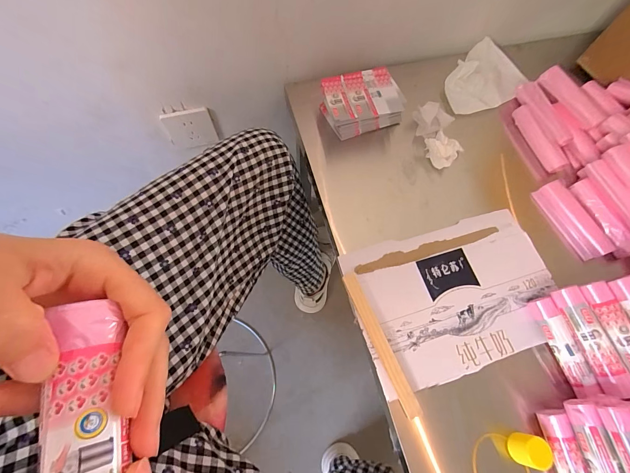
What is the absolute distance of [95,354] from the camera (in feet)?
0.43

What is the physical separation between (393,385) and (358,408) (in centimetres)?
47.7

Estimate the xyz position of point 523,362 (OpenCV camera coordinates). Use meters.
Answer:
(0.266, 0.161, 0.382)

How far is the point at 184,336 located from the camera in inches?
13.61

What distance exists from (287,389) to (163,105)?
697mm

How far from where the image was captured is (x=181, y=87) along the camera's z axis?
0.51 meters

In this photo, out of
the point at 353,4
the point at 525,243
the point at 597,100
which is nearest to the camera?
the point at 525,243

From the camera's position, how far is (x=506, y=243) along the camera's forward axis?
429 mm

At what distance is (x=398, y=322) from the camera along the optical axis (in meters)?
0.38

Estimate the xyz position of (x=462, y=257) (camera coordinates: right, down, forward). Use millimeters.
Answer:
(205, 29, 416)

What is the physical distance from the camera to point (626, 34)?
20.13 inches

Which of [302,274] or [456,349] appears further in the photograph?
[302,274]

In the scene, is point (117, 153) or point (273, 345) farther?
point (273, 345)

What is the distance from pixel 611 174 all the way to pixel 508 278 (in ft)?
0.74

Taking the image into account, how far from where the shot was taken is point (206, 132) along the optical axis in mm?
595

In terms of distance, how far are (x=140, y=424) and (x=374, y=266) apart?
0.32m

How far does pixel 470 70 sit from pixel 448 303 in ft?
1.37

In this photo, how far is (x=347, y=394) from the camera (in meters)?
0.76

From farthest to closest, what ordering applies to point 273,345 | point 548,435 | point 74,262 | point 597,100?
point 273,345
point 597,100
point 548,435
point 74,262

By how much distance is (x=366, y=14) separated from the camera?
0.63m

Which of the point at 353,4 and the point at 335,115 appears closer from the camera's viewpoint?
the point at 335,115

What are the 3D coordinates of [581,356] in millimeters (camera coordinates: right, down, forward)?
(310, 140, 348)

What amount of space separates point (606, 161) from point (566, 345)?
11.08 inches
